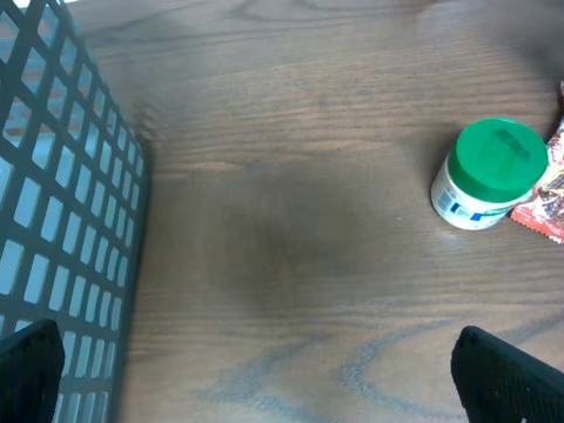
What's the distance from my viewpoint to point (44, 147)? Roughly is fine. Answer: 22 centimetres
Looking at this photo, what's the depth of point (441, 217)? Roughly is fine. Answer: 37 centimetres
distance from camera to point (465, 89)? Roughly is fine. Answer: 43 centimetres
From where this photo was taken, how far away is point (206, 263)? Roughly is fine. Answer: 37 centimetres
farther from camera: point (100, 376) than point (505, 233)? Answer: No
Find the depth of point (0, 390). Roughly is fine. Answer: 7 centimetres
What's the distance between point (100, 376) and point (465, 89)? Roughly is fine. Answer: 45 centimetres
